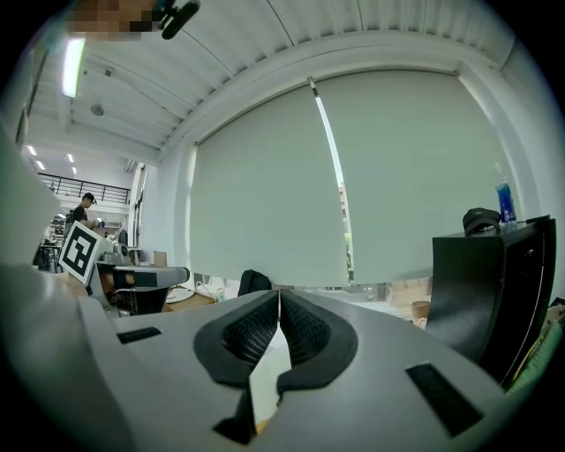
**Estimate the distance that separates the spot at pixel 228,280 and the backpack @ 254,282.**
38.9 centimeters

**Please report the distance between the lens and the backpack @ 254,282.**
96.3 centimeters

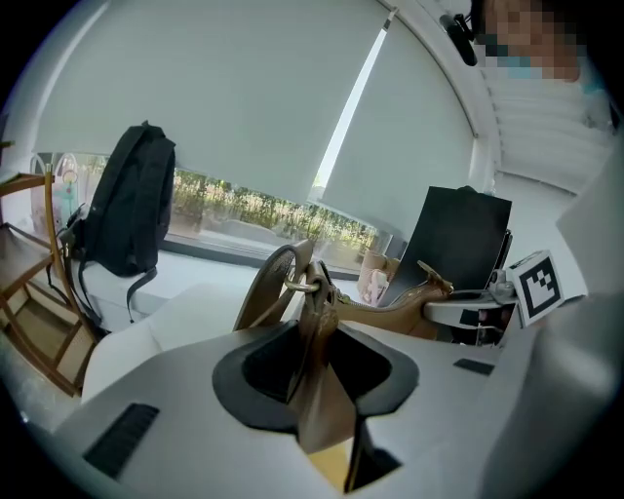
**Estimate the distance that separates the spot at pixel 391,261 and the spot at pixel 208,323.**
88.3 centimeters

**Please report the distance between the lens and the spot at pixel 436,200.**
50.3 centimeters

